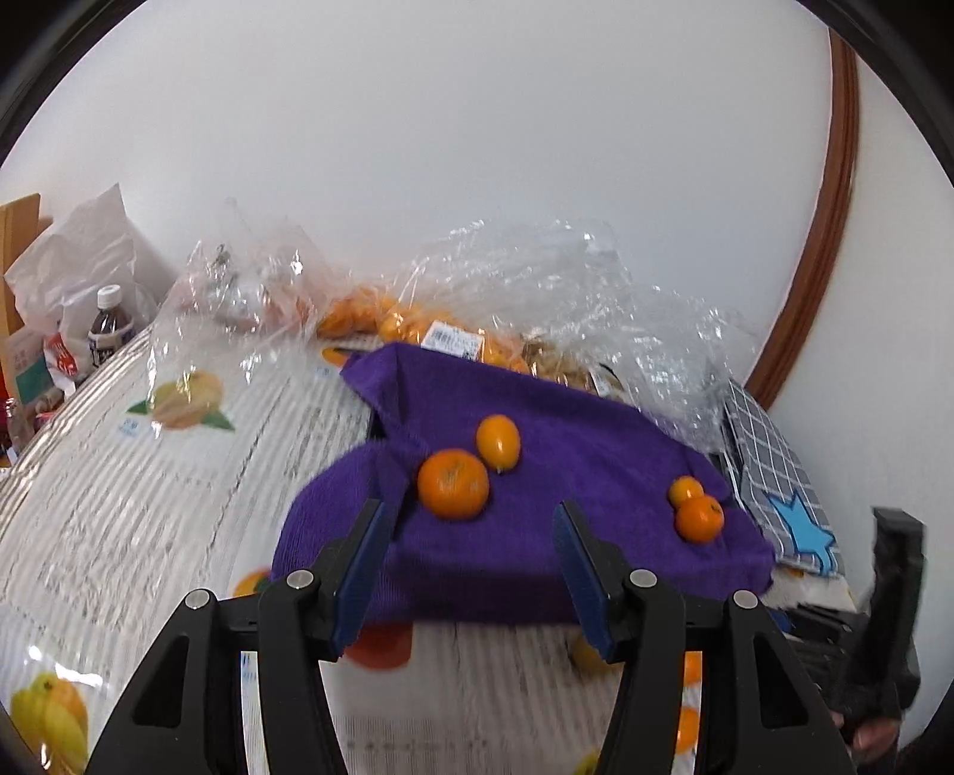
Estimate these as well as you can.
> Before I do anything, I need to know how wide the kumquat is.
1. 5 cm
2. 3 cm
2
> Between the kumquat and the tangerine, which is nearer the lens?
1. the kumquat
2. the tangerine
2
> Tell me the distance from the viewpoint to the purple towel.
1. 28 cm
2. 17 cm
1
